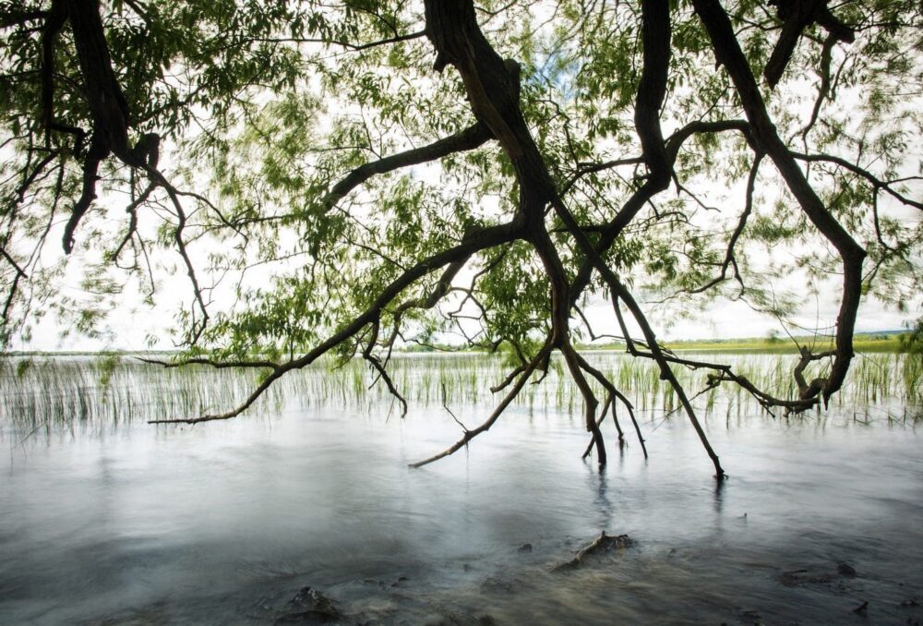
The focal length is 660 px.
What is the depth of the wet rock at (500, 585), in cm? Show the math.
Edges: (481, 584), (515, 586)
Real span ≈ 18.7 cm
Apparent span = √((515 - 481)² + (586 - 584)²) = 34 px
Depth = focal length · real span / apparent span = 660 · 18.7 / 34 = 363.0 cm
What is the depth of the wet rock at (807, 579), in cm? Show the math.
Edges: (778, 579), (835, 575)
Real span ≈ 30.7 cm
Apparent span = √((835 - 778)² + (579 - 575)²) = 57 px
Depth = focal length · real span / apparent span = 660 · 30.7 / 57 = 355.5 cm
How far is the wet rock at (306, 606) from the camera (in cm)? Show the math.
Edges: (275, 616), (346, 617)
Real span ≈ 34.5 cm
Apparent span = √((346 - 275)² + (617 - 616)²) = 71 px
Depth = focal length · real span / apparent span = 660 · 34.5 / 71 = 320.7 cm
